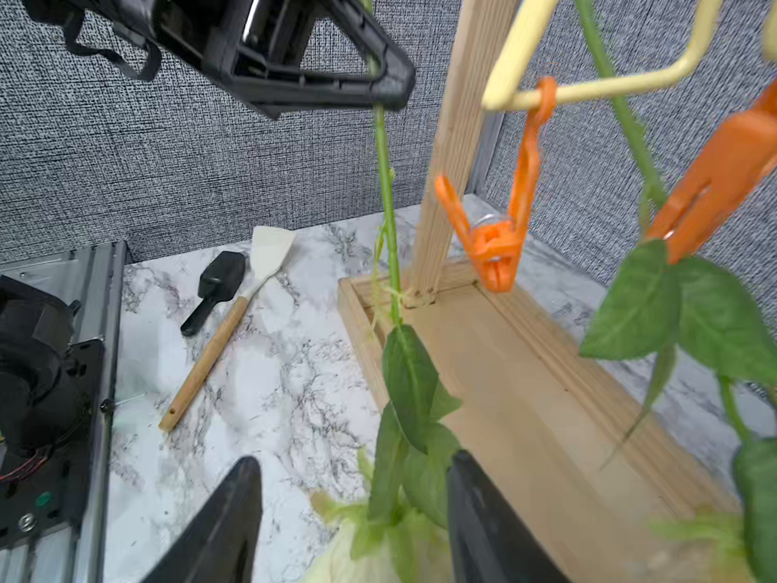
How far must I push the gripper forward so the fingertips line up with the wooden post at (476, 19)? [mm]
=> Around 300 mm.
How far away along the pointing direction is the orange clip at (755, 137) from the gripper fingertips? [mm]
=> Around 46 mm.
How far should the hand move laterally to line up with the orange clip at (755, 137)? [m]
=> 0.117 m to the right.
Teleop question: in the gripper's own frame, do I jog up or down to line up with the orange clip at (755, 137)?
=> Up.
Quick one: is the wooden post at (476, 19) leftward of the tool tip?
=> No.
